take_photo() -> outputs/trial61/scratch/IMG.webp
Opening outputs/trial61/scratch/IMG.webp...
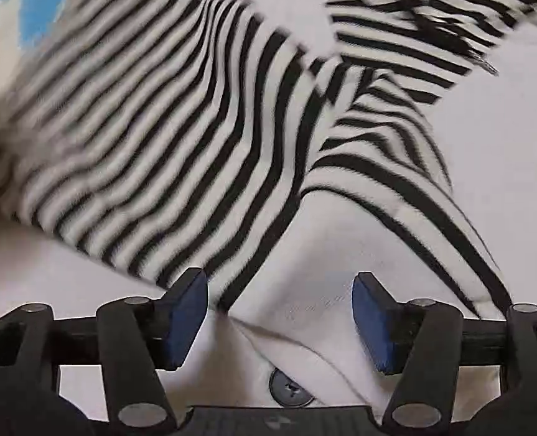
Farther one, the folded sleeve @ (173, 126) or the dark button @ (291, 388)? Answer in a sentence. The folded sleeve lies farther out.
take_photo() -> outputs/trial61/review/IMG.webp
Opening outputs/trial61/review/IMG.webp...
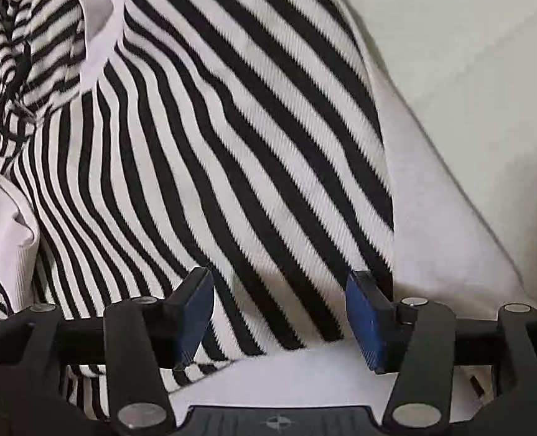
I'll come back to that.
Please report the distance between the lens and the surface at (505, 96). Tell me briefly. About 15.7cm from the camera.
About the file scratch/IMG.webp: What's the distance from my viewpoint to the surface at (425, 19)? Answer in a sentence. It's about 26.7cm away.
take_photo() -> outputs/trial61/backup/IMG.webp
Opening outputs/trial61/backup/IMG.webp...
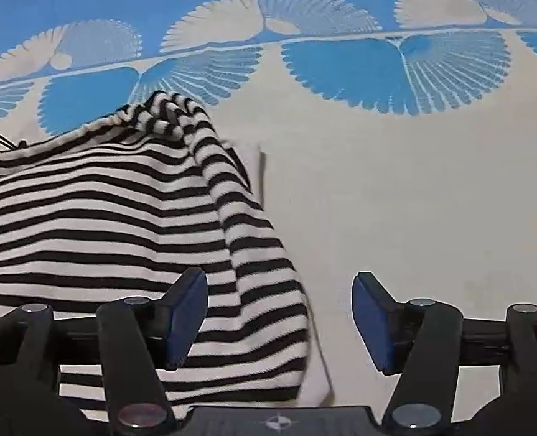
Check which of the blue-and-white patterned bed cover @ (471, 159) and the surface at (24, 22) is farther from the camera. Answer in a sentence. That's the surface at (24, 22).
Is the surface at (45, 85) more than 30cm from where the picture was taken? yep
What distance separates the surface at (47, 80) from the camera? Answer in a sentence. That's 53.7cm.
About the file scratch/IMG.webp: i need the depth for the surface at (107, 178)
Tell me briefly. About 23.9cm.
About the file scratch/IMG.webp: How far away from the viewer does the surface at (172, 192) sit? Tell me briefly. Somewhere near 22.9cm.
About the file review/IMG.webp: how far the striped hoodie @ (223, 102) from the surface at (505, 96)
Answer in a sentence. They're about 12.1cm apart.
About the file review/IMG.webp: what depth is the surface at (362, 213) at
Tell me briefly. About 17.1cm from the camera.
